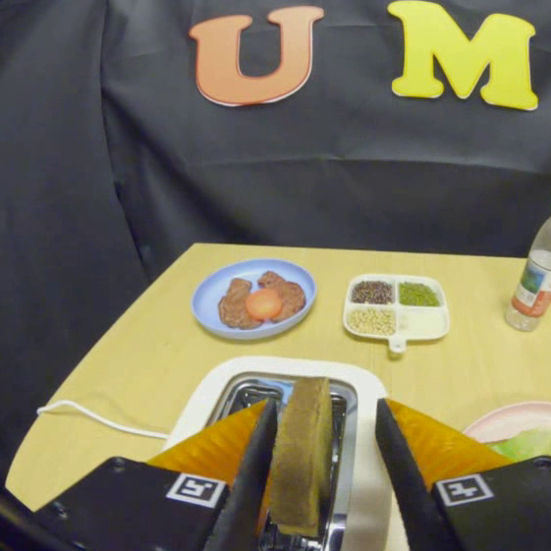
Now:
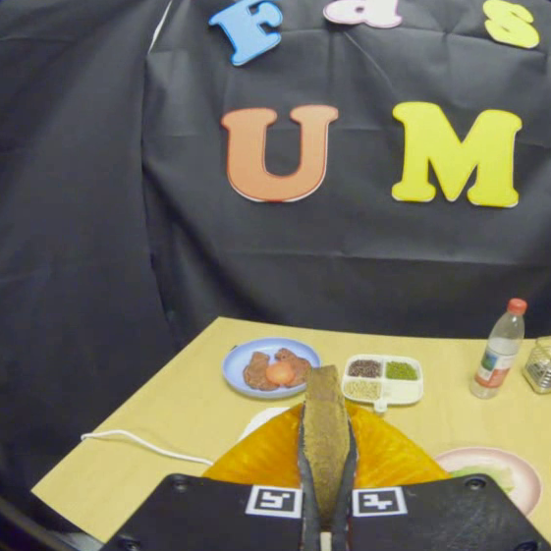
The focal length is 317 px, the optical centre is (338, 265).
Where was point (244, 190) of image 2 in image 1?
[216, 96]
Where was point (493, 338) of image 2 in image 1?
[535, 250]
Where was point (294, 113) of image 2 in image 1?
[272, 15]
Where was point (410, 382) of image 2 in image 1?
[431, 309]
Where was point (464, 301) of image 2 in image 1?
[485, 213]
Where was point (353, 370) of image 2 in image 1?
[357, 295]
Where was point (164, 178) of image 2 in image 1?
[126, 98]
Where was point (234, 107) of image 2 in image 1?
[203, 19]
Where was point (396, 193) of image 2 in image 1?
[397, 88]
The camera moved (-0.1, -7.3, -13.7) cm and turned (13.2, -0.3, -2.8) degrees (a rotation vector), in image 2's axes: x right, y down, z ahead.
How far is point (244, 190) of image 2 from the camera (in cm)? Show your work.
Same point in image 1: (216, 96)
Lens distortion: too large to triangulate
Estimated depth ≈ 81.2 cm
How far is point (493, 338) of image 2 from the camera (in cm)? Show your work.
Same point in image 1: (535, 250)
Lens distortion: too large to triangulate
Estimated depth ≈ 50.5 cm
